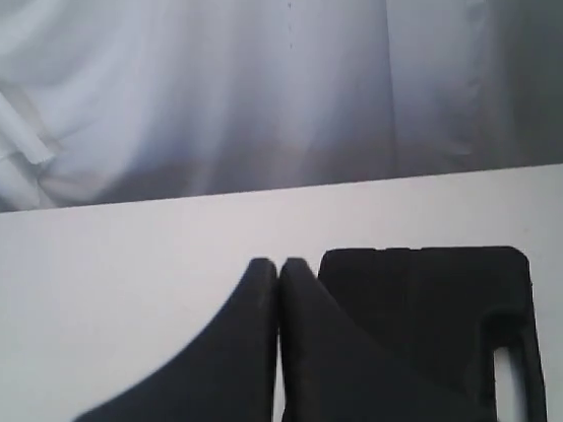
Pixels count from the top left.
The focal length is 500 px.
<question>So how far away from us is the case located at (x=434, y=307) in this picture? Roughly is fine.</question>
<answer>493 mm</answer>
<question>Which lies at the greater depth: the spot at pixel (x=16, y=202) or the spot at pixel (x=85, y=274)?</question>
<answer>the spot at pixel (x=16, y=202)</answer>
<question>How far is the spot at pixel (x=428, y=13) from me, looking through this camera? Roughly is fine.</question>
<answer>704 mm</answer>
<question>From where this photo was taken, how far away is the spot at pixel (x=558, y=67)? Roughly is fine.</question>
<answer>748 mm</answer>
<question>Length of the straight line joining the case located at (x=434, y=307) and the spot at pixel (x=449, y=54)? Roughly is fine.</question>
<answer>418 mm</answer>
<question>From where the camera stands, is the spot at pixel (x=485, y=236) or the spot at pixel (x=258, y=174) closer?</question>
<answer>the spot at pixel (x=485, y=236)</answer>
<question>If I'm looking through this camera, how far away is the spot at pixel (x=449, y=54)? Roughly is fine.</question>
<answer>737 mm</answer>
